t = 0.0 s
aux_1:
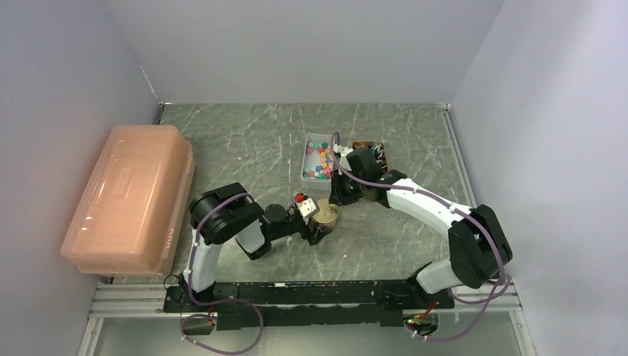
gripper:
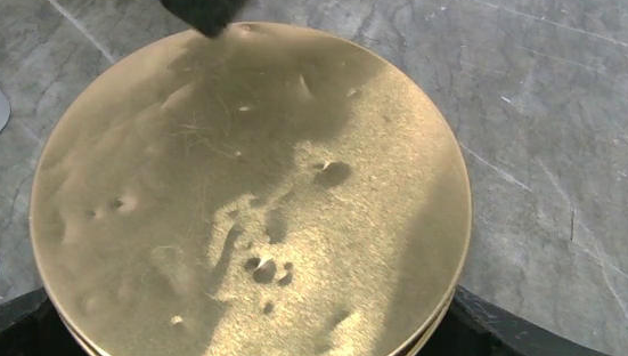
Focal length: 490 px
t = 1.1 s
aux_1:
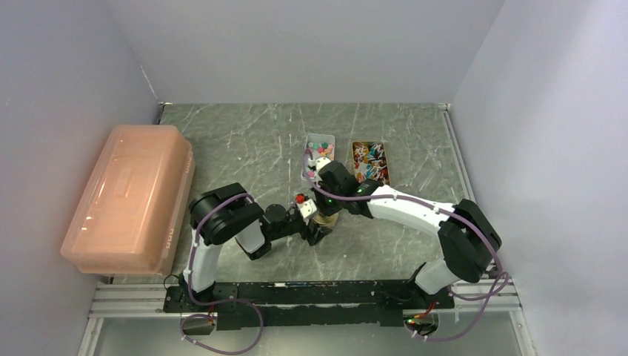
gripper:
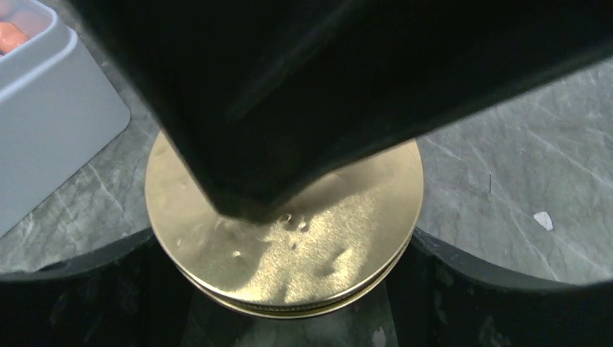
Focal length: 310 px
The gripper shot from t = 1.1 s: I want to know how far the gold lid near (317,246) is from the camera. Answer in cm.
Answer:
8
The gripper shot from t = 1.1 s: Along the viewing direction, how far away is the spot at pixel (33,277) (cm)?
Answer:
6
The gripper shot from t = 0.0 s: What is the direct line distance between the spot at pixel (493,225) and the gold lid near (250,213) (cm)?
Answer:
11
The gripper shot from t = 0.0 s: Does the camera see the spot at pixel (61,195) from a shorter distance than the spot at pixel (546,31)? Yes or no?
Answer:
Yes.
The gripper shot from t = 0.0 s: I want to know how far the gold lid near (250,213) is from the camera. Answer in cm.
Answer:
9
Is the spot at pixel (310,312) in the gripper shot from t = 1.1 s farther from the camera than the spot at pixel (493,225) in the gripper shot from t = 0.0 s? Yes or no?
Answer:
No.
